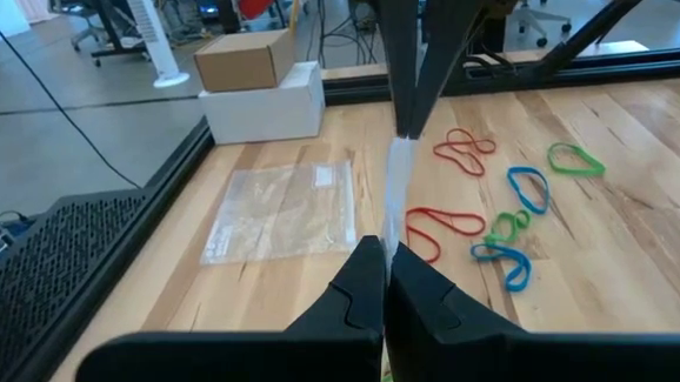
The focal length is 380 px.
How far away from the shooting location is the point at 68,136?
2.74m

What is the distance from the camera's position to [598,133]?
46.8 centimetres

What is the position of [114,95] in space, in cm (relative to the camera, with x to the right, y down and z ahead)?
(-192.0, -81.2, 326.0)

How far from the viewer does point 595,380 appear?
0.117 feet

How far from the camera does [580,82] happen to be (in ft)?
1.88

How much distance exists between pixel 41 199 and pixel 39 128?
1220 millimetres

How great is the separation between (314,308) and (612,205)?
1.324ft

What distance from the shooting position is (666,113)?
18.92 inches

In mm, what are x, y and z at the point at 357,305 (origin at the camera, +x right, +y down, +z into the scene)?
(3, 20, 66)

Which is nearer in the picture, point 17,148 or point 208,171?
point 208,171

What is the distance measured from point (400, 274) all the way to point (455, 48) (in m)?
0.09

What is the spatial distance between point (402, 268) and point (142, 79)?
4031mm

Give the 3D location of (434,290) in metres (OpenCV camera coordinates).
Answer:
(0.018, 0.019, 0.072)

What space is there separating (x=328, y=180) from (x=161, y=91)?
10.548ft

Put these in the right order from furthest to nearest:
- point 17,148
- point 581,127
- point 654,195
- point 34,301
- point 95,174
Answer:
1. point 17,148
2. point 95,174
3. point 34,301
4. point 581,127
5. point 654,195

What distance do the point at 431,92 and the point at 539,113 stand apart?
46.8 cm

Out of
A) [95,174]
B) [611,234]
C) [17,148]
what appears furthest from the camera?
[17,148]

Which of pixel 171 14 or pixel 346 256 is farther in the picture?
pixel 171 14

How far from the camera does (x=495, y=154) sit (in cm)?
46.1

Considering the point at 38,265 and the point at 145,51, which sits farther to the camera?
the point at 145,51

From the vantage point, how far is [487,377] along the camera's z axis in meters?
0.04

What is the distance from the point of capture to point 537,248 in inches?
13.19

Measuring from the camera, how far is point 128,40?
146.06 inches
